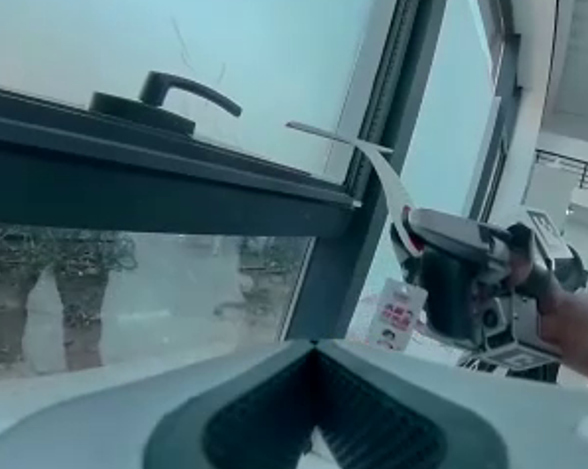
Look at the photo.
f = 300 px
| the spot at 539,10 vs the spot at 184,310 depth delta | 73 cm. |
| the spot at 178,166 vs the spot at 48,215 depth delta | 7 cm. |
| the spot at 559,58 vs the spot at 433,99 depth delta | 80 cm. |
| the spot at 70,24 depth from viewpoint | 21 cm. |
| est. distance the spot at 559,58 to the spot at 184,310 | 311 cm. |
